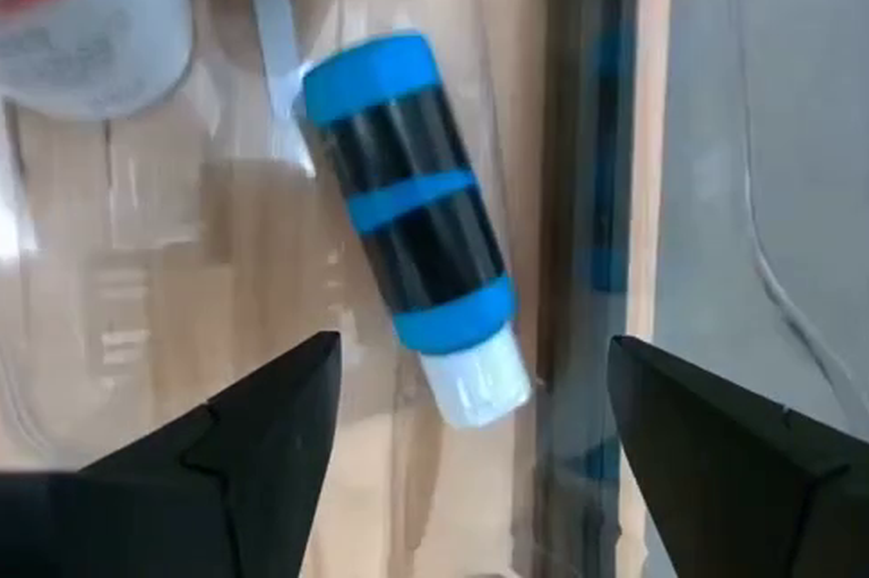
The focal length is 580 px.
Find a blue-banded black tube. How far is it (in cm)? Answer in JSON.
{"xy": [412, 226], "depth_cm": 13.9}
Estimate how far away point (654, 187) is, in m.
0.177
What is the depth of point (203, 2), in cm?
15.2
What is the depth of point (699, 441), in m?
0.077
